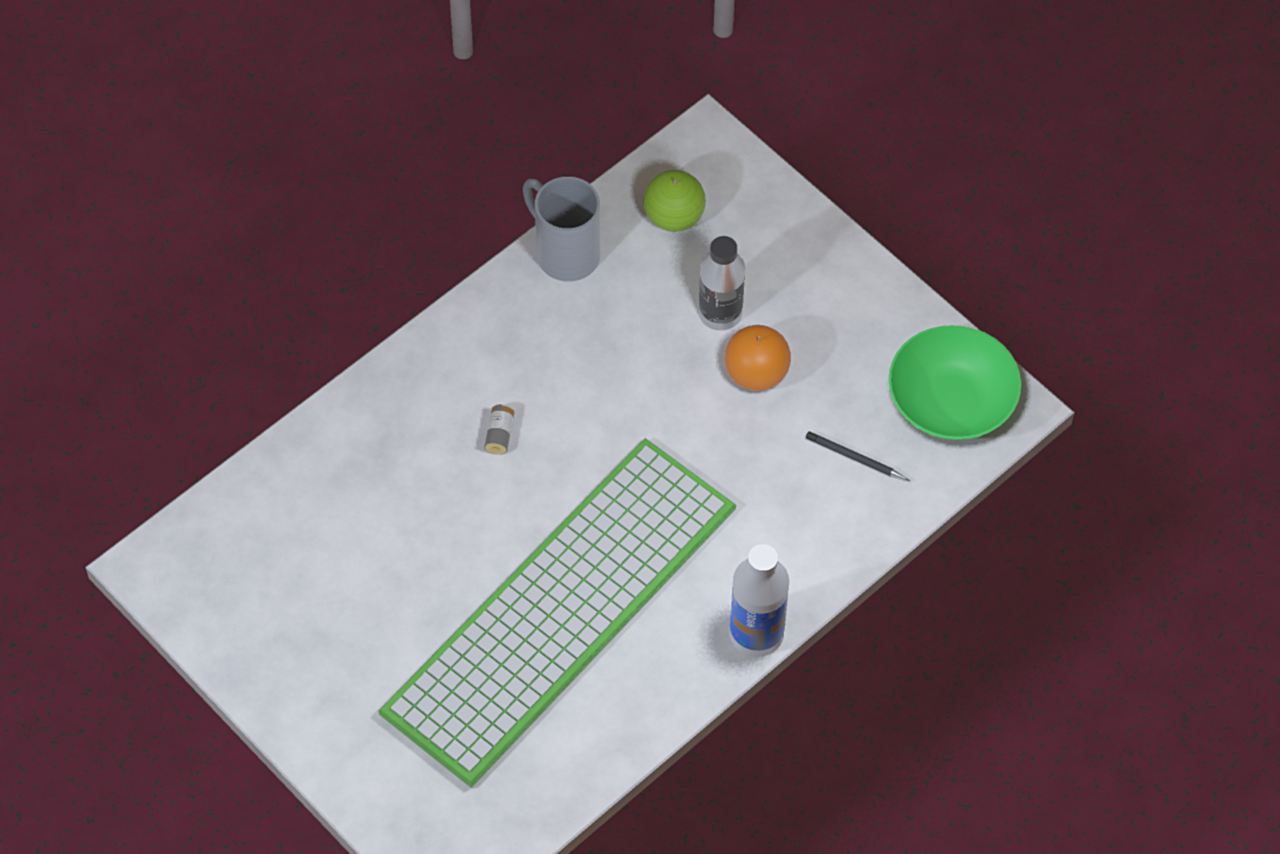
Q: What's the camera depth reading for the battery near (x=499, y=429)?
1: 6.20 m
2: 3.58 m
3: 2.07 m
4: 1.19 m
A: 2
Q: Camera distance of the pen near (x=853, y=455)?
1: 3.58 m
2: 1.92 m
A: 1
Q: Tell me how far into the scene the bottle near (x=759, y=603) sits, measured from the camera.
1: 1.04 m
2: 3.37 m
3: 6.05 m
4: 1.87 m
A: 2
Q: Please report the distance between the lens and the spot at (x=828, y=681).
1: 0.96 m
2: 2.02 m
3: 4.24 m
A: 3
